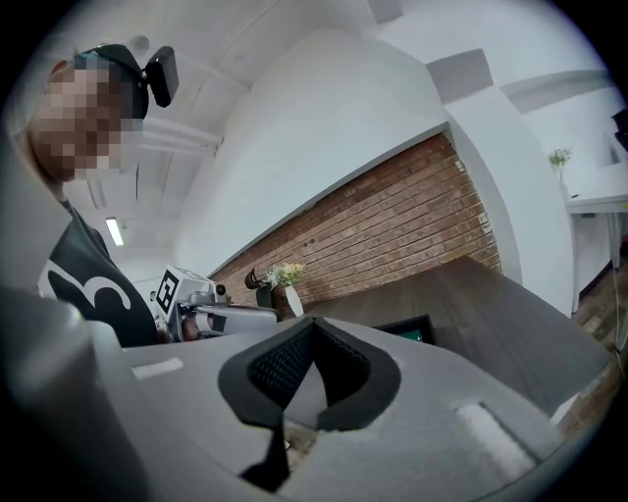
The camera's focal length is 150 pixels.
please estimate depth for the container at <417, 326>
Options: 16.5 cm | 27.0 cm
27.0 cm
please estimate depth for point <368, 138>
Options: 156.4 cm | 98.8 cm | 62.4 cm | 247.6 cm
62.4 cm
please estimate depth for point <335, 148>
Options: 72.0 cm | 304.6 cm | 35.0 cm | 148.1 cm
72.0 cm
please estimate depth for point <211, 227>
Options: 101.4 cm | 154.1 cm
154.1 cm
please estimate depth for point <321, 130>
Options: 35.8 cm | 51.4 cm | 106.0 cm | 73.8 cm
73.8 cm
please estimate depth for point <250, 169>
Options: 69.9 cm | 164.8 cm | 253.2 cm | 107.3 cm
107.3 cm
